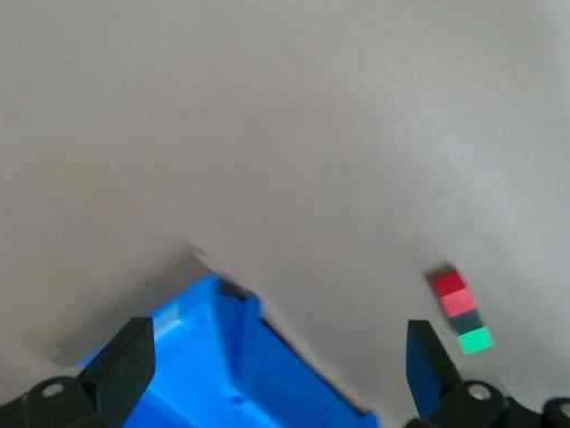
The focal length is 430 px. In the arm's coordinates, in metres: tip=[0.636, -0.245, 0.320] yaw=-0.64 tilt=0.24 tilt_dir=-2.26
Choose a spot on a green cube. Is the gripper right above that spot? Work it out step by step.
Green cube: at (476, 340)
Going straight down, the gripper lands at: (301, 150)
Error right in the picture ~ 0.198 m
Error up in the picture ~ -0.224 m
Picture right, in the arm's axes = (cos(yaw), sin(yaw)) = (cos(-0.64), sin(-0.64)) = (0.802, -0.597)
Picture up, in the arm's axes = (-sin(yaw), cos(yaw)) = (0.597, 0.802)
Move = error right * picture right + error up * picture up = 0.198 * (0.802, -0.597) + (-0.224) * (0.597, 0.802) = (0.025, -0.298) m
Target = tip + move = (0.636, -0.245) + (0.025, -0.298) = (0.661, -0.543) m
Length of the move = sqrt(0.025**2 + (-0.298)**2) = 0.299 m
Lined up (within 0.02 m)? 0.299 >= 0.02, so no
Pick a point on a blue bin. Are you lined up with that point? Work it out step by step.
Blue bin: at (230, 385)
Going straight down, the gripper lands at: (301, 150)
Error right in the picture ~ -0.065 m
Error up in the picture ~ -0.181 m
Picture right, in the arm's axes = (cos(yaw), sin(yaw)) = (cos(-0.64), sin(-0.64)) = (0.802, -0.597)
Picture up, in the arm's axes = (-sin(yaw), cos(yaw)) = (0.597, 0.802)
Move = error right * picture right + error up * picture up = -0.065 * (0.802, -0.597) + (-0.181) * (0.597, 0.802) = (-0.160, -0.106) m
Target = tip + move = (0.636, -0.245) + (-0.160, -0.106) = (0.476, -0.351) m
Length of the move = sqrt((-0.160)**2 + (-0.106)**2) = 0.192 m
Lined up (within 0.02 m)? 0.192 >= 0.02, so no
